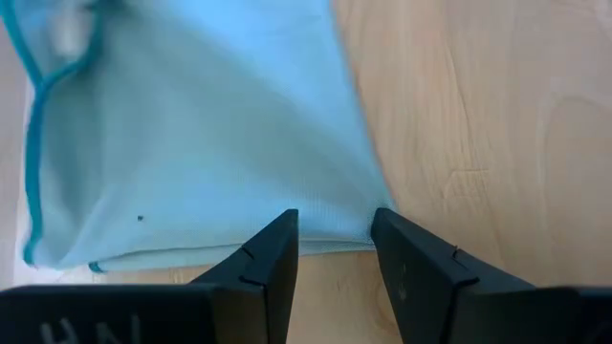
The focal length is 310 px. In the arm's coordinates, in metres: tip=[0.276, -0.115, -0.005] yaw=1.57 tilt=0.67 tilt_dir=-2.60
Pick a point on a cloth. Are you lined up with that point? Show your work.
Cloth: at (198, 133)
Where the gripper would land, going straight down: (339, 228)
Error right in the picture ≈ -0.064 m
Error up in the picture ≈ 0.044 m
Picture right, in the arm's axes = (cos(yaw), sin(yaw)) = (cos(1.57), sin(1.57)) = (0.001, 1.000)
Picture up, in the arm's axes = (-sin(yaw), cos(yaw)) = (-1.000, 0.001)
Move = error right · picture right + error up · picture up = -0.064 · (0.001, 1.000) + 0.044 · (-1.000, 0.001) = (-0.044, -0.064) m
Goal = tip + move = (0.276, -0.115) + (-0.044, -0.064) = (0.232, -0.179) m
Distance to move = √((-0.044)² + (-0.064)²) = 0.078 m
Lined up (within 0.02 m)? 0.078 ≥ 0.02, so no
